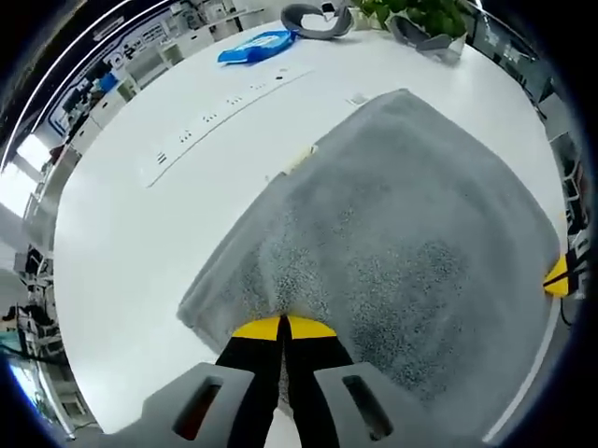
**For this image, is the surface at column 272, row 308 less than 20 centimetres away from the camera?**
yes

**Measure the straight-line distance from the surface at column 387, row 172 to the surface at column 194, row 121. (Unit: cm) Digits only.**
25.1

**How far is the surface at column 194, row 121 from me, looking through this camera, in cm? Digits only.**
22.5

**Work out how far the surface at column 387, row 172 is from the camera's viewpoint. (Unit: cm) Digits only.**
13.6

